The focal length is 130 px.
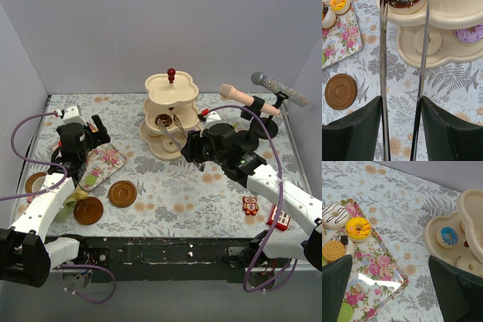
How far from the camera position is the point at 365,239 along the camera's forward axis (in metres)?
0.330

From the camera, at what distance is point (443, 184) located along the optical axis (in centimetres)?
53.6

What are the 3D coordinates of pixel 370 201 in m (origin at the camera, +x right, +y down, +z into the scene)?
(-0.100, -0.124, 0.402)

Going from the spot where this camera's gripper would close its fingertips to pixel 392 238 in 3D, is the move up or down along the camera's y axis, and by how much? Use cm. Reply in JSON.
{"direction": "up", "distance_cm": 2.8}

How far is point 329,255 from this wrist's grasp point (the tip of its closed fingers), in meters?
0.183

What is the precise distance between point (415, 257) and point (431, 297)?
0.115 metres

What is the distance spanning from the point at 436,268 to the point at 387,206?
329 millimetres

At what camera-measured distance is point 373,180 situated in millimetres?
434

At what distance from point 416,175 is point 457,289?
0.502 m

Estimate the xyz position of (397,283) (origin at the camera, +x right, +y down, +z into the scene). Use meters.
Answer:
(-0.015, 0.110, 0.339)

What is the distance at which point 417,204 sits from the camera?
459 millimetres

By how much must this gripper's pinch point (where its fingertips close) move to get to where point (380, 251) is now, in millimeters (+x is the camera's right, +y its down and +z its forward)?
(-46, 7, 207)

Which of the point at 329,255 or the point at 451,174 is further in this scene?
the point at 451,174

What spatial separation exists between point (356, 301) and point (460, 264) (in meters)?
0.299

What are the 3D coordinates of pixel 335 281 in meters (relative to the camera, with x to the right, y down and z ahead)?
(-0.055, 0.033, 0.102)

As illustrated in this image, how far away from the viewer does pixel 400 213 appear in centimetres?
42.4

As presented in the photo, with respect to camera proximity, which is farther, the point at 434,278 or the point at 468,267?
the point at 468,267

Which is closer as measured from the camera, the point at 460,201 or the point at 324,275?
the point at 324,275

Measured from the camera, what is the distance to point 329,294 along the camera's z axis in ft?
0.300

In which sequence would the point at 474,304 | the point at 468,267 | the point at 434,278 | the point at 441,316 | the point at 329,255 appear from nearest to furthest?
the point at 474,304 < the point at 434,278 < the point at 329,255 < the point at 441,316 < the point at 468,267

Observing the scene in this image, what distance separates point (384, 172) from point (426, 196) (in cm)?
17.2

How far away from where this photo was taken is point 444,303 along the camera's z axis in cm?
11.0

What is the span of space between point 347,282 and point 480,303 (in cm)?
11.5

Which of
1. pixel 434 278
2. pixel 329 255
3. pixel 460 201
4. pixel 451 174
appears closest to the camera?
pixel 434 278

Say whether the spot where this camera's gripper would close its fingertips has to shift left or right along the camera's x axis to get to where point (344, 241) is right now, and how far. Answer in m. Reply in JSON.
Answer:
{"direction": "left", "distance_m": 0.122}

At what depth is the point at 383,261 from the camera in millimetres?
348

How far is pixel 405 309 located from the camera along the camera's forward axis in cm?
32.7
